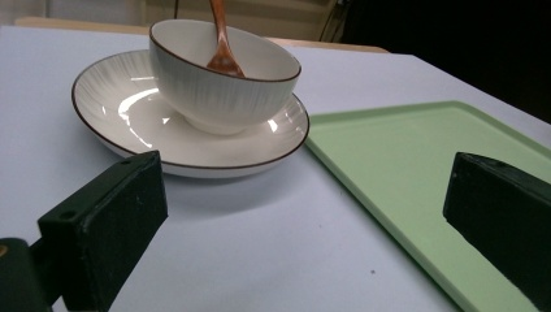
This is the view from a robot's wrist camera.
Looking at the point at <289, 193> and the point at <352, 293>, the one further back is the point at <289, 193>.
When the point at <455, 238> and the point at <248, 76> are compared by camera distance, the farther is the point at <248, 76>.
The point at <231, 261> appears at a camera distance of 163 mm.
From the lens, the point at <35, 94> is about 236 mm away.
